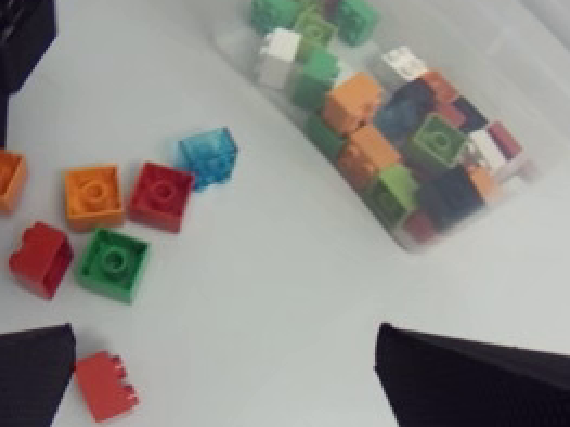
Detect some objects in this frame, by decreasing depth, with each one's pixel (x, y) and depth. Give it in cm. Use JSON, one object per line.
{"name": "green toy brick", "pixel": [317, 128], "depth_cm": 32.5}
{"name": "white toy brick", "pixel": [276, 57], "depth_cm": 31.4}
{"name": "green toy brick", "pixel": [313, 83], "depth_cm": 30.1}
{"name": "green toy brick", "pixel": [391, 196], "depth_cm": 29.7}
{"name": "red toy brick", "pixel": [161, 193], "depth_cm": 29.0}
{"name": "blue translucent toy brick", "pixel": [211, 157], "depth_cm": 28.8}
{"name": "green toy brick", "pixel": [113, 263], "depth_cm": 26.9}
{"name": "green toy brick", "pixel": [315, 29], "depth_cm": 26.7}
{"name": "red toy brick", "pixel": [44, 254], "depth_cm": 24.3}
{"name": "green toy brick", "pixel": [436, 146], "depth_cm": 23.9}
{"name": "red toy brick", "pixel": [100, 378], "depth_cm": 22.0}

